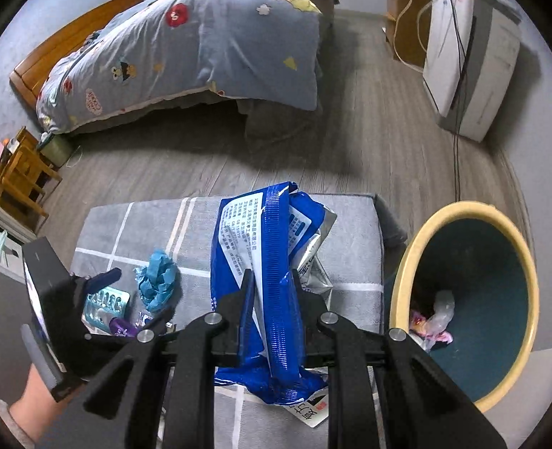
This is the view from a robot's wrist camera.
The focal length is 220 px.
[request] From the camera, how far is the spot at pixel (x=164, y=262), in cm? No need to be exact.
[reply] Roughly 23 centimetres from the viewpoint.
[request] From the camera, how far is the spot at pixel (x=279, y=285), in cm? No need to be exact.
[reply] Roughly 12 centimetres from the viewpoint.
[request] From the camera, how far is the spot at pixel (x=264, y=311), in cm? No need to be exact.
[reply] Roughly 11 centimetres from the viewpoint.
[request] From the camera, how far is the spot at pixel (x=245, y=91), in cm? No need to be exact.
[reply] Roughly 45 centimetres from the viewpoint.
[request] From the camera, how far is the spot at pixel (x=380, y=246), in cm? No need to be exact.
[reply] Roughly 23 centimetres from the viewpoint.
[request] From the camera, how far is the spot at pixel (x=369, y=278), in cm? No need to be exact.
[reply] Roughly 21 centimetres from the viewpoint.
